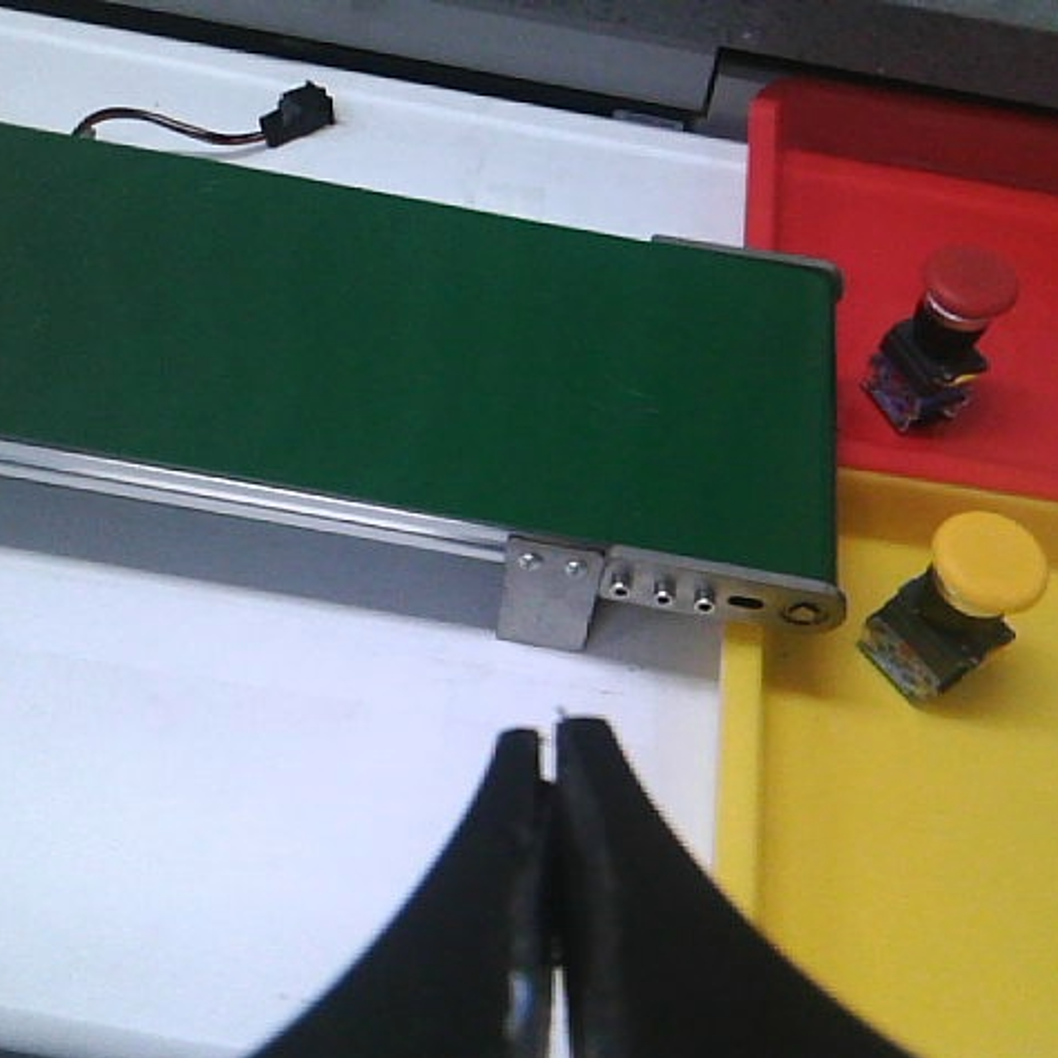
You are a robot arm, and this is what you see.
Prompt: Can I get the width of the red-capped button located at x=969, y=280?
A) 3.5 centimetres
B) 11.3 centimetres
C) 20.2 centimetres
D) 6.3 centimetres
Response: A)

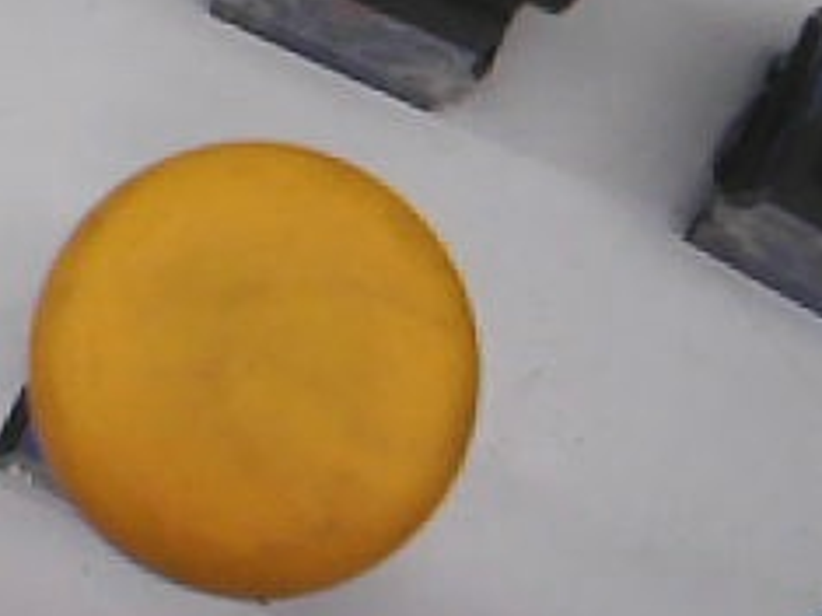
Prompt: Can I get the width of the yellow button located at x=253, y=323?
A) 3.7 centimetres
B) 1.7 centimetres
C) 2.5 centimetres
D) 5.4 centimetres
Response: A)

